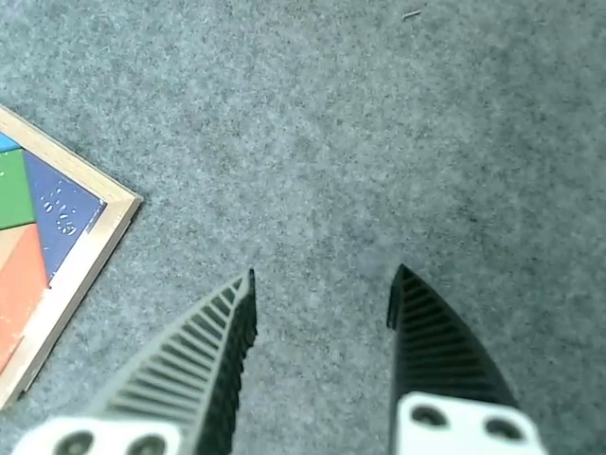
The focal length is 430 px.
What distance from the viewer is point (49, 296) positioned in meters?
0.188

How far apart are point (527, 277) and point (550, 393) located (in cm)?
5.0

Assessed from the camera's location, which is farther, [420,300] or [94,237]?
[94,237]

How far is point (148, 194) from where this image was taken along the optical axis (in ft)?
0.640

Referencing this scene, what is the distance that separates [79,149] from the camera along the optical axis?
197mm

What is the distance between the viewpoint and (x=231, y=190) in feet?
0.628

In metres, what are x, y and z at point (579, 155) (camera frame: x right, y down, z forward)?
(0.121, -0.028, 0.182)

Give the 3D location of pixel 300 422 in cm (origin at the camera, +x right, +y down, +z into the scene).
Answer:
(0.3, 8.8, 19.0)

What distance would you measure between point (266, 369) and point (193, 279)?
0.051m

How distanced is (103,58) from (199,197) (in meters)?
0.077

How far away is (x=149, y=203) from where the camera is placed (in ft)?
0.640

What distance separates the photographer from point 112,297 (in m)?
0.195

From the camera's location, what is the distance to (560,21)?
0.183m

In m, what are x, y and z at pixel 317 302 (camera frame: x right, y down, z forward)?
(0.011, 0.035, 0.188)

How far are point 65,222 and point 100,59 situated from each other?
75 mm

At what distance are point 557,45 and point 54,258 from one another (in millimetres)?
234

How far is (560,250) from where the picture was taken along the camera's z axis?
0.596ft

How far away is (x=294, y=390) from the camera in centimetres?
19.0

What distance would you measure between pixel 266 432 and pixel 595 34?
22.2cm

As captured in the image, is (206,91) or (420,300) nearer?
(420,300)
